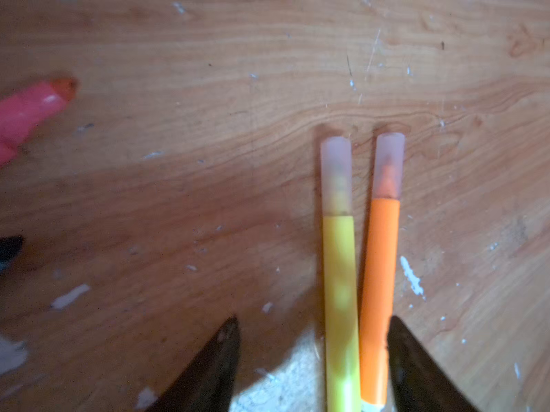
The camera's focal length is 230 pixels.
What forward advance puts the fingertips level with the pink pen near column 47, row 93? In millimeters, please.
17
What forward advance puts the fingertips level with the orange pen near column 388, row 165? In millimeters, please.
61
What forward advance puts the fingertips level with the yellow pen near column 340, row 301? In millimeters, please.
17
hand lined up w/ the orange pen near column 388, row 165 to within 50 mm? True or false?
false
If I want the jaws centered on the pink pen near column 47, row 93 vertically in the wrist view, how far up or down do I go? In millimeters, please.
up 83
